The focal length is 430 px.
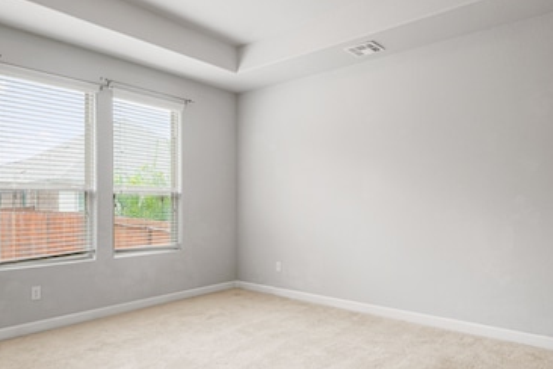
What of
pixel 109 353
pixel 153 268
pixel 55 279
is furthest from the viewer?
pixel 153 268

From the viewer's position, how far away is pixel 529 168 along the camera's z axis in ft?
11.8

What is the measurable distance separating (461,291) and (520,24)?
92.4 inches

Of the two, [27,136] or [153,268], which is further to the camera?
[153,268]

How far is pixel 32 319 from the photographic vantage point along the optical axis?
3.80 meters

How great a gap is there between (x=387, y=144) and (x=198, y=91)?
8.09ft

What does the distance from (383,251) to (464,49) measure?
208cm

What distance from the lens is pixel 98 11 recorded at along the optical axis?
145 inches

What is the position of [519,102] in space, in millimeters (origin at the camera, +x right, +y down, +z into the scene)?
(2034, -687, 3660)

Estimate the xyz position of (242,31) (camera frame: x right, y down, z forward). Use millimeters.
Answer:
(-367, -1623, 4557)

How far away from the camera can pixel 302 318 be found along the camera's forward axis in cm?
433

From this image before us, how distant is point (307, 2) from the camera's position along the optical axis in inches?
154

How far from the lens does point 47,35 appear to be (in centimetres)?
393

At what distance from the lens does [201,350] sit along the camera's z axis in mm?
3393

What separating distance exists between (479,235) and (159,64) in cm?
369

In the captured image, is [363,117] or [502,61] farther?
[363,117]

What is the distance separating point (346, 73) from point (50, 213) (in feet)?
11.2

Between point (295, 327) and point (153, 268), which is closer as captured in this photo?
point (295, 327)

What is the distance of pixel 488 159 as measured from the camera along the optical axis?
3812 mm

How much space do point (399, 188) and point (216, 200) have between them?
2.40m

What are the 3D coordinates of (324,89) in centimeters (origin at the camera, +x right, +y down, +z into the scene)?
(55, -109, 498)

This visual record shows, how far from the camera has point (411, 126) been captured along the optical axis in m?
4.29

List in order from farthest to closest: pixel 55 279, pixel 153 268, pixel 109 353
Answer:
pixel 153 268
pixel 55 279
pixel 109 353
